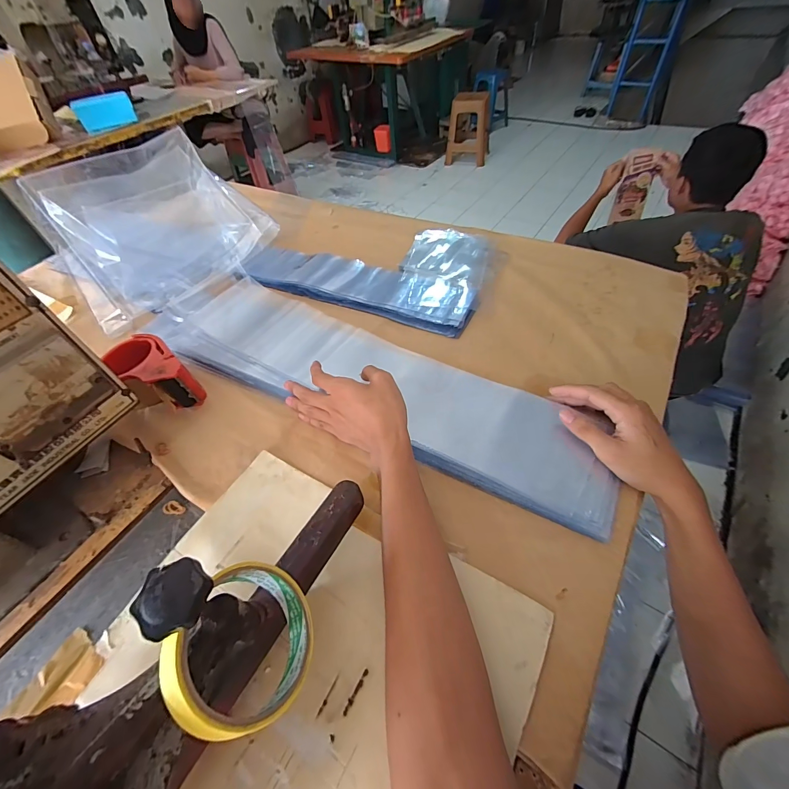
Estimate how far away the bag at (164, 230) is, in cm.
64.4
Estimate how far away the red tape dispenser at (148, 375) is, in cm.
47.4
